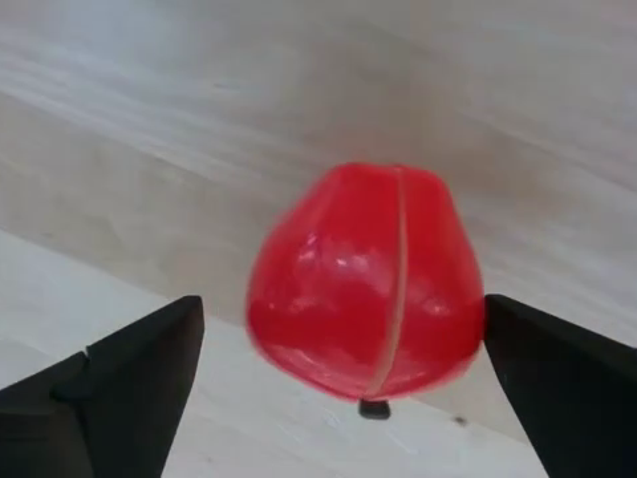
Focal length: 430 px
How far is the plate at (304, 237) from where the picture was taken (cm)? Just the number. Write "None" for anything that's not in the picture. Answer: None
Where in the image do you see the red roundish produce, and how far from the camera (in cm)? Write "None" for anything that's not in the picture. Answer: (364, 299), 9.1 cm
distance from camera to point (150, 94) (cm)? Just the number. Answer: 12.8
